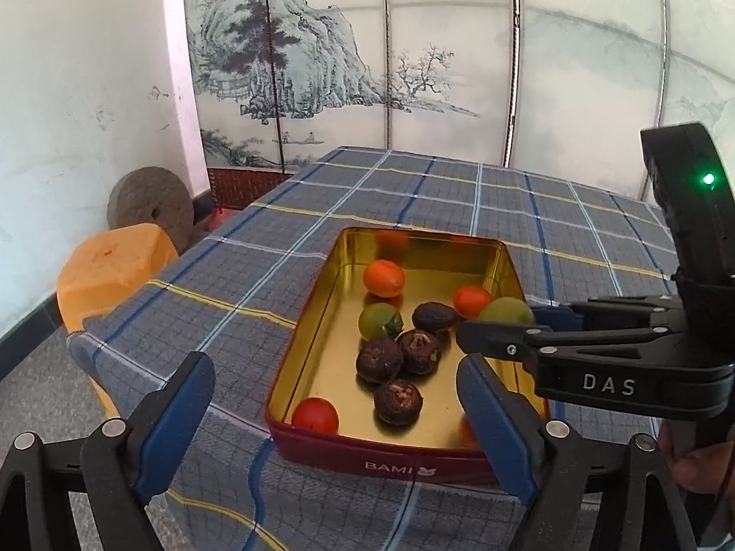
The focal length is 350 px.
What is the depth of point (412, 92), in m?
1.105
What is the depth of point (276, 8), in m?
1.129
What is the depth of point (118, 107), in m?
1.247
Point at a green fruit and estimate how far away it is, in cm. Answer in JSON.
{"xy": [381, 320], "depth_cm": 27.7}
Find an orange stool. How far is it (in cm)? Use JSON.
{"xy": [116, 261], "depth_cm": 72.9}
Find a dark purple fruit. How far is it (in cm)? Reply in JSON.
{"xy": [396, 401], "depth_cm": 22.2}
